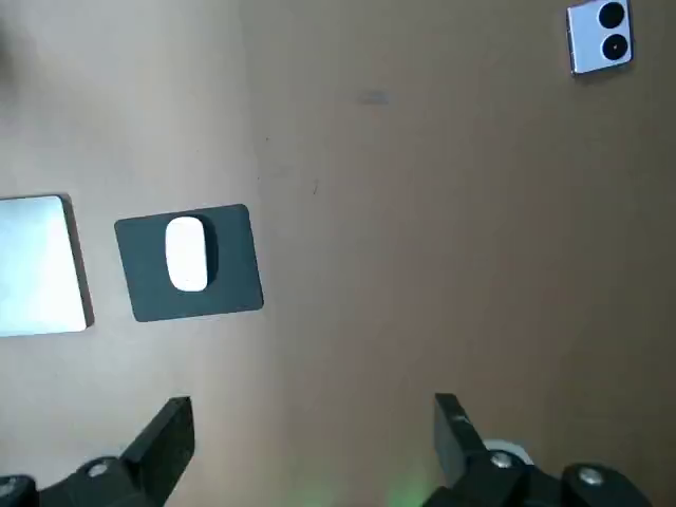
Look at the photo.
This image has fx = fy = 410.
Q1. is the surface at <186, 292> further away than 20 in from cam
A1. yes

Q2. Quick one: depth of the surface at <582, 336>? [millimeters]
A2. ~622 mm

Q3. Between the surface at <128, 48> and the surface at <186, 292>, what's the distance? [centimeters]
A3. ~35.8 cm

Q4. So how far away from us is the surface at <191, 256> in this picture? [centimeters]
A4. ~60.0 cm

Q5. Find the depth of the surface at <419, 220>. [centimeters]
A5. ~59.8 cm

